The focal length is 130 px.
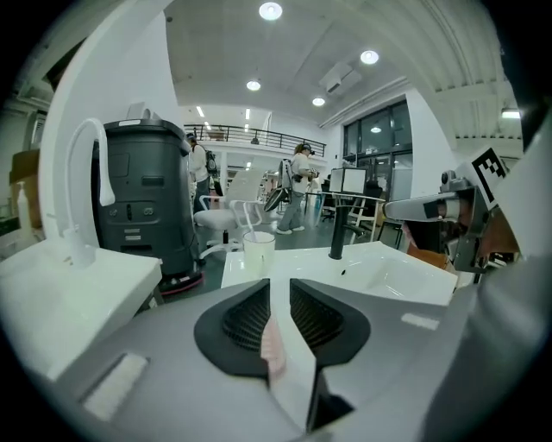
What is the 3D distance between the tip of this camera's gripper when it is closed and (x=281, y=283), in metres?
0.197

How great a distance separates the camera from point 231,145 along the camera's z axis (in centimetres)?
478.8

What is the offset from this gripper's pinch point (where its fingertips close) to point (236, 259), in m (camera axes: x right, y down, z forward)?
(-0.125, 0.059, 0.237)

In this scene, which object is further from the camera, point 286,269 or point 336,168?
point 336,168

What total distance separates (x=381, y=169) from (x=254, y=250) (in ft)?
18.162

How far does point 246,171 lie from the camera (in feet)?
4.214

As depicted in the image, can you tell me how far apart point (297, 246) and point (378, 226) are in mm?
3034

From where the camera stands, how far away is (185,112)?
4.071 m

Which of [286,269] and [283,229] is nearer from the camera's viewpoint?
[286,269]

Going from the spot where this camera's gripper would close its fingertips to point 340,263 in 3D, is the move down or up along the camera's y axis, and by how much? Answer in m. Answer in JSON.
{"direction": "down", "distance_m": 0.086}

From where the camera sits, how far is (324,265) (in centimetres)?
36.5

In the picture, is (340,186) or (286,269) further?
(340,186)

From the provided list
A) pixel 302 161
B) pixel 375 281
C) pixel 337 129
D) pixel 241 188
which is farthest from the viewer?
pixel 337 129

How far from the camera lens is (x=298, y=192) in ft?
6.332

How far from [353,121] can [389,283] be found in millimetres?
6784

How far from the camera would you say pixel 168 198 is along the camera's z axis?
580mm

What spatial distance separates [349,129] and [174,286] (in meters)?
7.433

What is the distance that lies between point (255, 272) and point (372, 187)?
3.012 metres

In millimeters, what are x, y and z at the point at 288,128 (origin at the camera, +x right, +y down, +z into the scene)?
(461, -4303, 5410)

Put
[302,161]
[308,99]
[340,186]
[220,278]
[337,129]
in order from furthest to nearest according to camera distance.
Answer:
[337,129]
[308,99]
[340,186]
[302,161]
[220,278]

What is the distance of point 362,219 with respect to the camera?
1.701 meters

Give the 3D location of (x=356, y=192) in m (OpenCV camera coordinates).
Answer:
(1.250, -0.424, 1.893)

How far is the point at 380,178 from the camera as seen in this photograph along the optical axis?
3918mm

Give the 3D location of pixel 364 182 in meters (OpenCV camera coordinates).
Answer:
(1.363, -0.586, 1.820)

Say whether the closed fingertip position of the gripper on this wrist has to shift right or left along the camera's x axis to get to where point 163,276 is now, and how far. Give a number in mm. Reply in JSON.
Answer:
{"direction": "left", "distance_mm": 705}

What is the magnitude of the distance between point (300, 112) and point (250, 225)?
711.3cm

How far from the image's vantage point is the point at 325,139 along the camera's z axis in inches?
235.11
